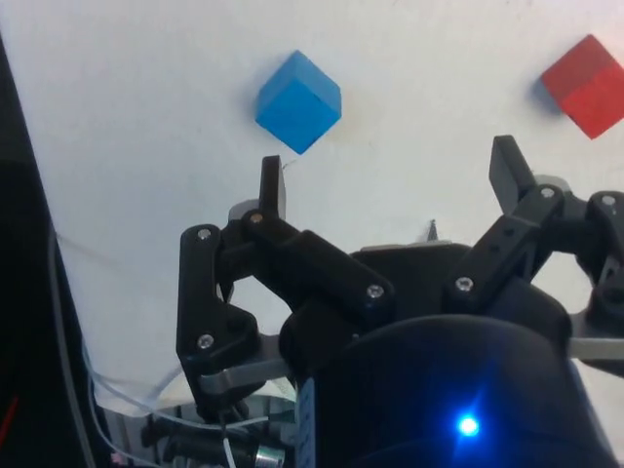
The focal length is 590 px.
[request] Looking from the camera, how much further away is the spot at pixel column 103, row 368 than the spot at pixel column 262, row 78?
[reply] 25.5 centimeters
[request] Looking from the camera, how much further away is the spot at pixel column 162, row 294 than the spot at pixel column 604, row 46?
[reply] 18.9 centimeters
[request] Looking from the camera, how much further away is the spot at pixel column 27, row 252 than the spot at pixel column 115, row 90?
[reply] 82.8 centimeters
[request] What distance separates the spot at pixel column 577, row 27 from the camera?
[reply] 46.2 centimeters
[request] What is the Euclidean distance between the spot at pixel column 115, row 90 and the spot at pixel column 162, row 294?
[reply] 24.6 centimeters
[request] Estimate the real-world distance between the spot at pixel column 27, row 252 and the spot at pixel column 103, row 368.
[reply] 70.4 centimeters
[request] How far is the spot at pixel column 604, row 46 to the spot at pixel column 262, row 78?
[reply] 27.2 centimeters
